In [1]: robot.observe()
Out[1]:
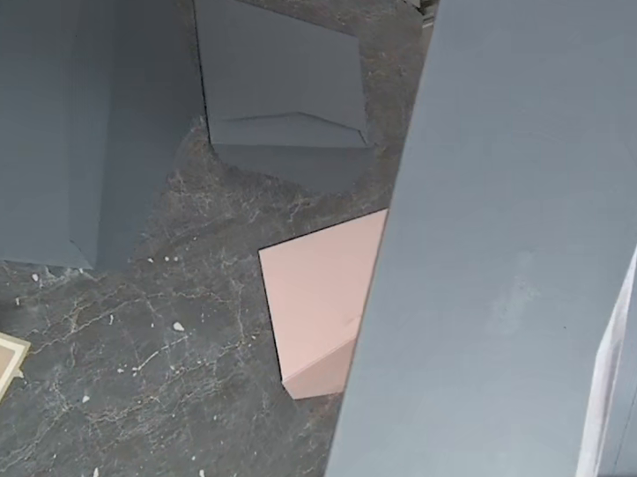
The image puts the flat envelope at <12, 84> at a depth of 37 cm.
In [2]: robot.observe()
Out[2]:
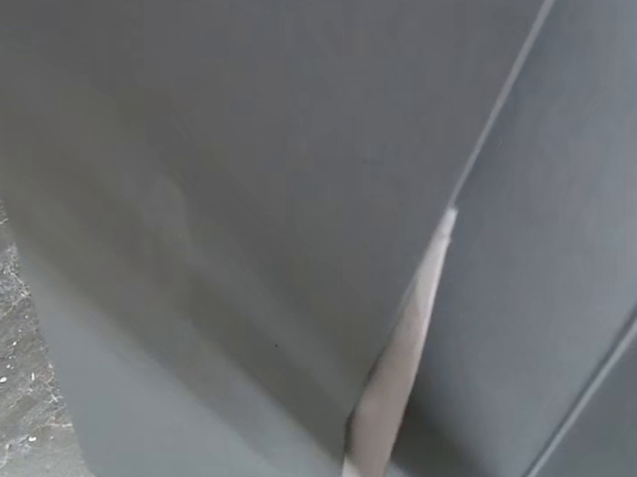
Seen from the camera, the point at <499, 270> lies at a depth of 7 cm.
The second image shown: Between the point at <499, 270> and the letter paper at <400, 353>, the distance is 2 cm.
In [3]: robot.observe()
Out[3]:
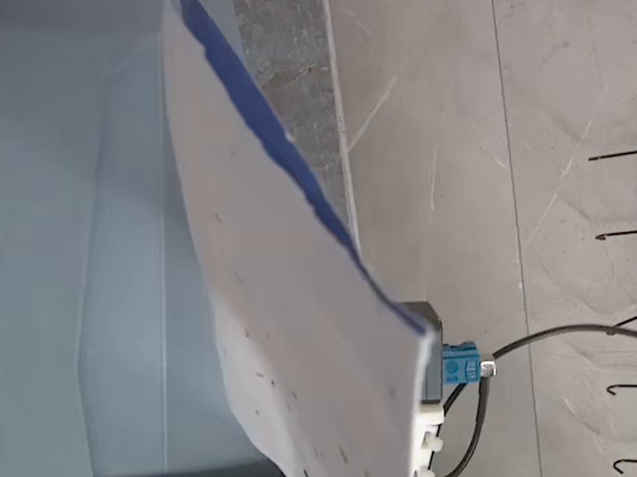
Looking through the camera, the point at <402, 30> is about 73 cm away.
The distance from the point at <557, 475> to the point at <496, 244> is 27 cm.
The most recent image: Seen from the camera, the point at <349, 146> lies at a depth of 80 cm.
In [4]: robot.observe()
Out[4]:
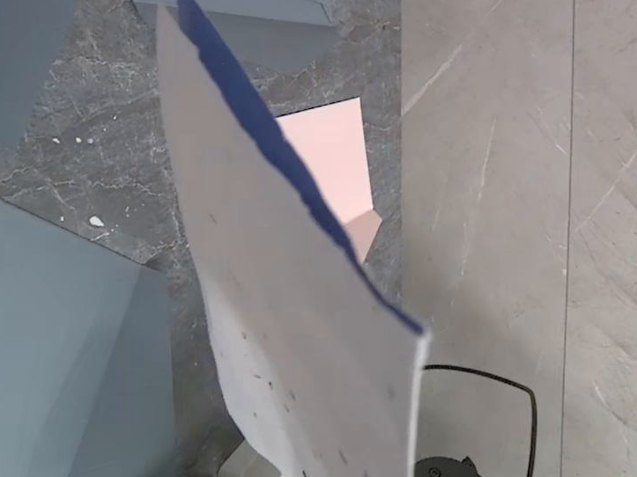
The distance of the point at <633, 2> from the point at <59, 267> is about 59 cm.
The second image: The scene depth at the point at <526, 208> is 6 cm.
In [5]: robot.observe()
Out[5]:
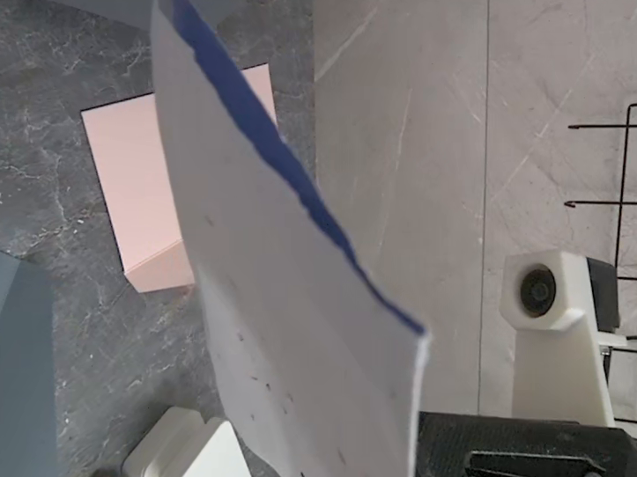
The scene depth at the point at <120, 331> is 45 cm.
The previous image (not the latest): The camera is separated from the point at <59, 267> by 37 cm.
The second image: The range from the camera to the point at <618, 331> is 6 cm.
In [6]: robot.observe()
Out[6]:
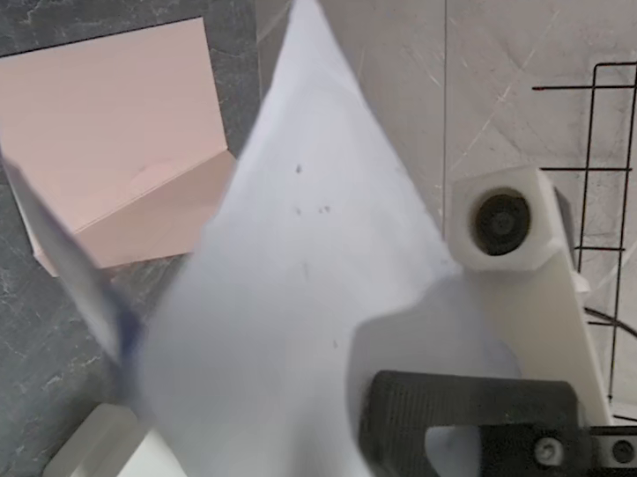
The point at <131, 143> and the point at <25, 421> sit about 19 cm from each other.
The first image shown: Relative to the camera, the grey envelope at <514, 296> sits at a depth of 17 cm.
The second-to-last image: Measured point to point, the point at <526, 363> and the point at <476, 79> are 49 cm apart.
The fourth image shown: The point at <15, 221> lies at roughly 35 cm from the camera.
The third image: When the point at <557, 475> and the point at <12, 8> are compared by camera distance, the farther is the point at <557, 475>.
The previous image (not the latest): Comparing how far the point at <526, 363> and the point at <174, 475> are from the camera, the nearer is the point at <526, 363>.
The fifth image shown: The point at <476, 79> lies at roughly 66 cm from the camera.
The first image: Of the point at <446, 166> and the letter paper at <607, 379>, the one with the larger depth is the letter paper at <607, 379>.
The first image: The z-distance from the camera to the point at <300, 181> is 56 cm.
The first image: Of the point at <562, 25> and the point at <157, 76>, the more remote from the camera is the point at <157, 76>.
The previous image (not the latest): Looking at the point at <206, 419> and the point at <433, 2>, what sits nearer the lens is the point at <206, 419>.
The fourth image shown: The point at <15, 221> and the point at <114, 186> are 6 cm apart.
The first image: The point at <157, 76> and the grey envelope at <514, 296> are 34 cm apart.
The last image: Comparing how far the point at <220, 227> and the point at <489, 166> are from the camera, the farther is the point at <489, 166>.
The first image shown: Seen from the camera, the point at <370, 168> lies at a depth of 64 cm.
